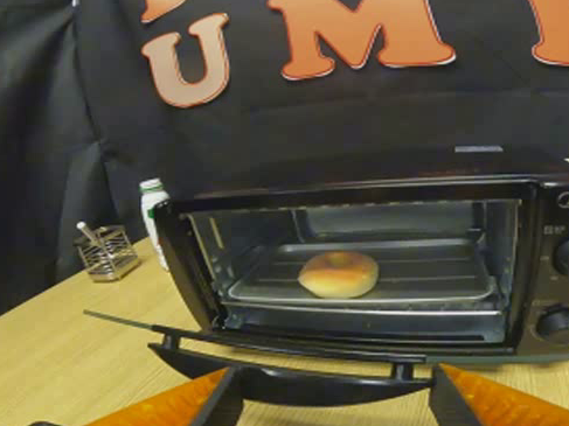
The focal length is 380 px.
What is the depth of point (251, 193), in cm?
28.4
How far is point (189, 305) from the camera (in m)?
0.343
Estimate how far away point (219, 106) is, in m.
0.823
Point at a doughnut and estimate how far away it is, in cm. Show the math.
Location: (338, 276)
Edge pixels: (299, 274), (377, 274)
Size in pixels = 377 - 299 = 78 px
Physical size: about 7.0 cm
Depth = focal length * physical size / size in pixels = 380 * 7.0 / 78 = 34.1 cm
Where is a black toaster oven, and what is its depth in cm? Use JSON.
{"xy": [493, 311], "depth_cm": 27.4}
